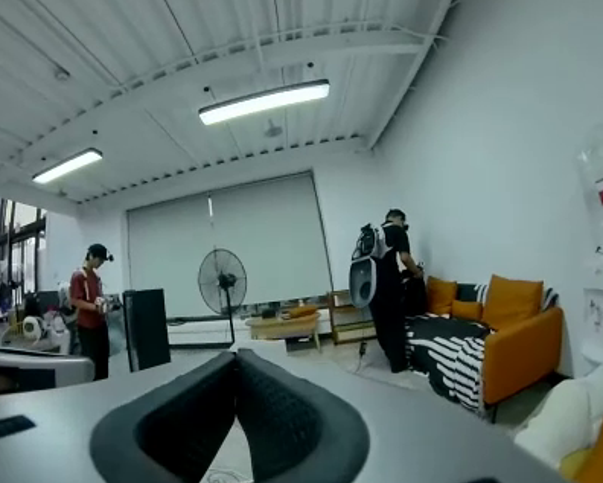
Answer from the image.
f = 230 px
- What's the camera depth reading for pixel [305, 147]? In feet, please. A rough figure will do. Just the number.
= 11
- quick q: pixel [143, 121] under 4 feet from the cam? Reply YES or NO.
= NO
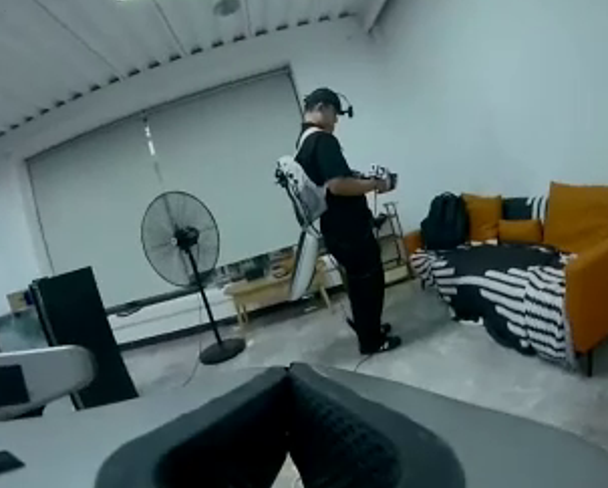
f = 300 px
- What's the camera depth reading for pixel [45, 63]? In feet, please. A rough figure will do. Just the number.
= 6
- quick q: pixel [542, 204] under 10 feet from the cam? Reply YES or NO.
= YES
